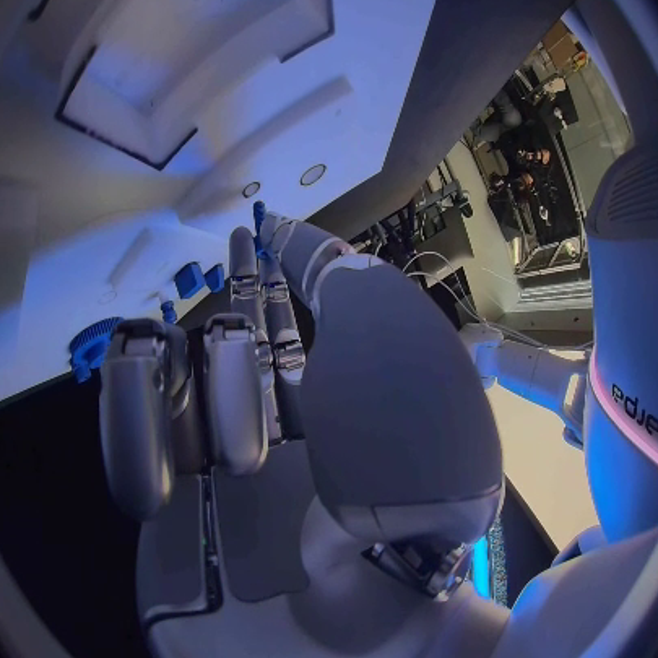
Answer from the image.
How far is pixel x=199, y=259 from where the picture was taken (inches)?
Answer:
Approximately 6.1 in
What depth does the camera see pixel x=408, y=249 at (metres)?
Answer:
Approximately 0.759 m
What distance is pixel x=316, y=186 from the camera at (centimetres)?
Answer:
Approximately 16.9 cm
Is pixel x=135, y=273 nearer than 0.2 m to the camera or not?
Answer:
Yep
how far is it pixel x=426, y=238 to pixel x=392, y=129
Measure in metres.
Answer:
Approximately 1.438 m
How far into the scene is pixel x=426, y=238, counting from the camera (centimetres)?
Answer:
Approximately 139.4 cm
